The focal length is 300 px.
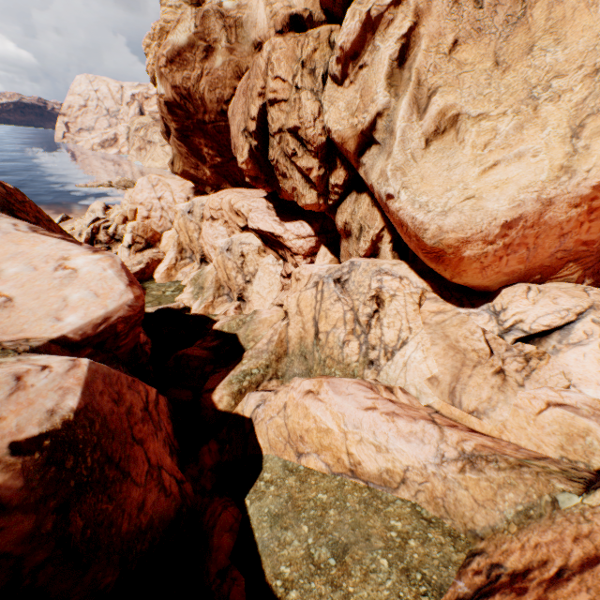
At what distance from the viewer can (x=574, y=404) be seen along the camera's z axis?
978cm

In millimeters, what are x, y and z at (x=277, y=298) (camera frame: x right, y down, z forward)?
(-1574, -100, 21438)

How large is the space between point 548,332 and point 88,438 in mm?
15387

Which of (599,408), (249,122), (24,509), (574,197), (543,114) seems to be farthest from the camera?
(249,122)

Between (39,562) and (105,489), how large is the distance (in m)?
1.42

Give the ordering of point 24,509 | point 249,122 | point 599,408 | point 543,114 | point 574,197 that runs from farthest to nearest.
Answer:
point 249,122, point 543,114, point 574,197, point 599,408, point 24,509

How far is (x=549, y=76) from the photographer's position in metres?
11.4

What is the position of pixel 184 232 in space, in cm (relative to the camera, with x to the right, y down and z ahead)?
(-1386, -814, 3591)

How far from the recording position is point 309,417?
11.1 meters

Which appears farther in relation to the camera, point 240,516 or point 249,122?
point 249,122

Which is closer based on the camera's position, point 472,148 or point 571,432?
point 571,432

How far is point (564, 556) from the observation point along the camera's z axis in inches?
217

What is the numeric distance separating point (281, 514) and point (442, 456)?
5.32m

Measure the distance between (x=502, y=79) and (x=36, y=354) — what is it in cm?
1823

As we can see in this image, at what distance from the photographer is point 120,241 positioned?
41.0 m

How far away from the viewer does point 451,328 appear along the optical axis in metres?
12.4

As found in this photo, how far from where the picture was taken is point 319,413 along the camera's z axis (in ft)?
36.1

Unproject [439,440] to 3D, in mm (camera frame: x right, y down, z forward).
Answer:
(4311, 4340, 9289)

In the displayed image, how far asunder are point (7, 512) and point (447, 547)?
9.48m

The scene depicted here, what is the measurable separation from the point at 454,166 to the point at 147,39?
76220 millimetres

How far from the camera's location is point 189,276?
35750 millimetres

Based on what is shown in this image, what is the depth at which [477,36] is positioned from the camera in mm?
12328

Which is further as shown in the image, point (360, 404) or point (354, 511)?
point (360, 404)
